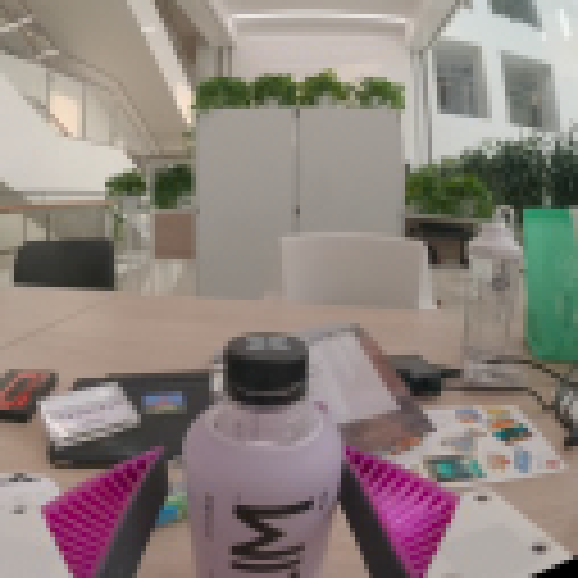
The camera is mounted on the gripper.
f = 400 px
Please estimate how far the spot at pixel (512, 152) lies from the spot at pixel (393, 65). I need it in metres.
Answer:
4.72 m
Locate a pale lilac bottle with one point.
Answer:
(261, 521)
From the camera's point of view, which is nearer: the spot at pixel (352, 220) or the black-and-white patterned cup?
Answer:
not in the image
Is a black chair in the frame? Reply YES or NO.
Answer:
YES
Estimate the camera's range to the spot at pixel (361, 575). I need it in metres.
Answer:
0.20 m
